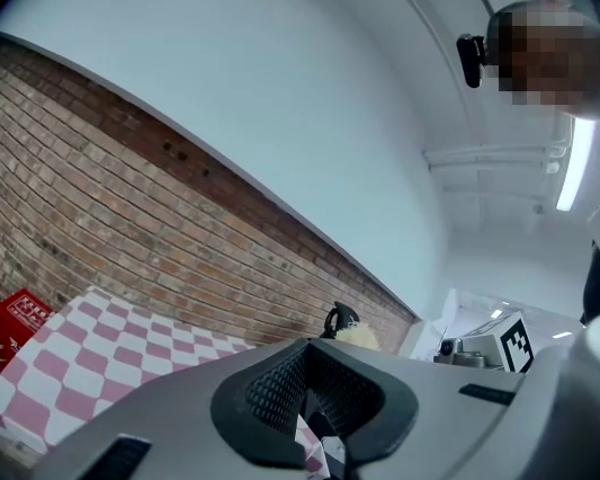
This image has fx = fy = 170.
The camera's distance to the spot at pixel (424, 171) comes out to 143.5 centimetres.
The depth of the spot at pixel (222, 174) is 67.7 centimetres.
The spot at pixel (265, 142) lies at roughly 62.2 centimetres from the camera.
The distance of the spot at pixel (265, 142) from the spot at pixel (424, 308) is about 268.6 centimetres.
